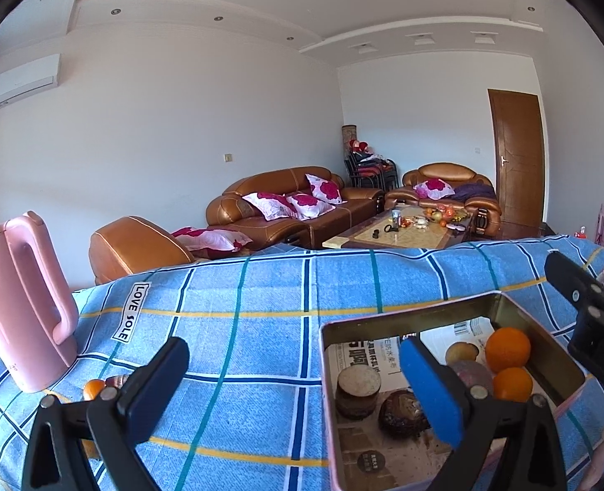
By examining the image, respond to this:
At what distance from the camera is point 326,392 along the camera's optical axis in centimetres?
13.8

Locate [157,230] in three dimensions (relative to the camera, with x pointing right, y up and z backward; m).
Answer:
(-0.656, 0.080, -1.026)

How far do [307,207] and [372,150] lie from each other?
2401 millimetres

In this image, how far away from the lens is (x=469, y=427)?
4.4cm

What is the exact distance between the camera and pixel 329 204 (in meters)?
2.76

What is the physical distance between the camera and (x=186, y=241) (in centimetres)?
124.8

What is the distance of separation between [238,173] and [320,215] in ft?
3.44

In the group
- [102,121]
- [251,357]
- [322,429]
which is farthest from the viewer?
[102,121]

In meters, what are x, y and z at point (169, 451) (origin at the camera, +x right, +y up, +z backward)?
(-0.101, -0.156, -0.127)

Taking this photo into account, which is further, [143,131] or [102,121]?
[143,131]

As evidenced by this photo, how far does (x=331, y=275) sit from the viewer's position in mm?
288

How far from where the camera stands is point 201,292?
29.3 cm

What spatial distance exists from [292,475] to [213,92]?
9.873 ft

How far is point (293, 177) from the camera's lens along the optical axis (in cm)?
299.2

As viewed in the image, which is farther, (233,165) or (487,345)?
(233,165)

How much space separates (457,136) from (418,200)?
1526mm

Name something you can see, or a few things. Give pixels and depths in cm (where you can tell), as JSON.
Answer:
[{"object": "blue checked cloth", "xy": [258, 314], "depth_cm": 27.0}, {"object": "tin tray", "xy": [514, 308]}]

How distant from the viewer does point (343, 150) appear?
13.952 ft
